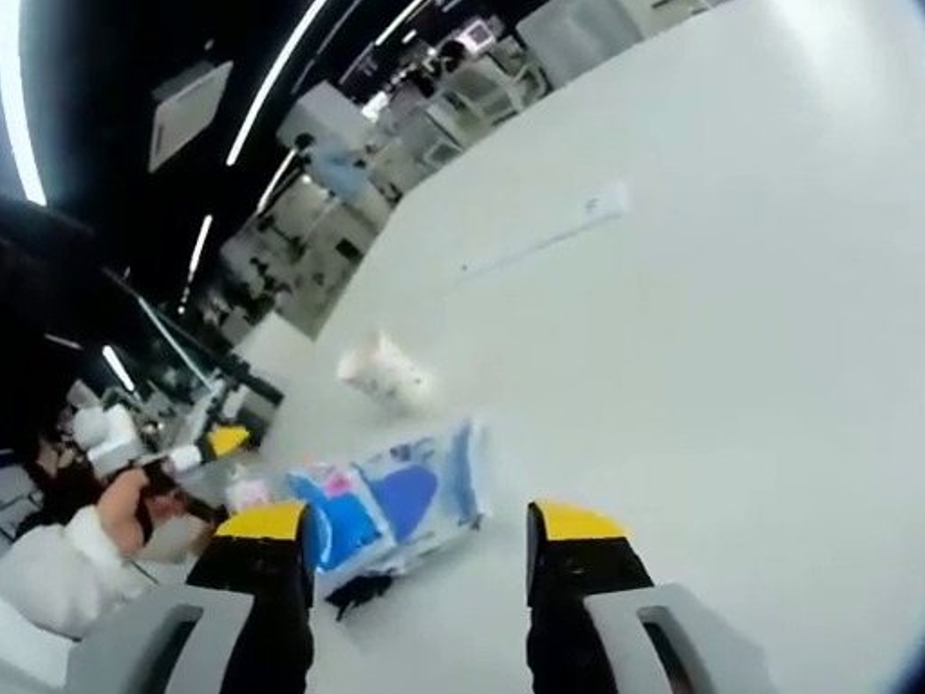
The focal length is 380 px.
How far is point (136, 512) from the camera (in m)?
0.284
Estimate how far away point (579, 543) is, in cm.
7.8
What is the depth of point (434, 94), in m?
2.982
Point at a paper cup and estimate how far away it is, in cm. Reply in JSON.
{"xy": [380, 371], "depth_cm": 37.6}
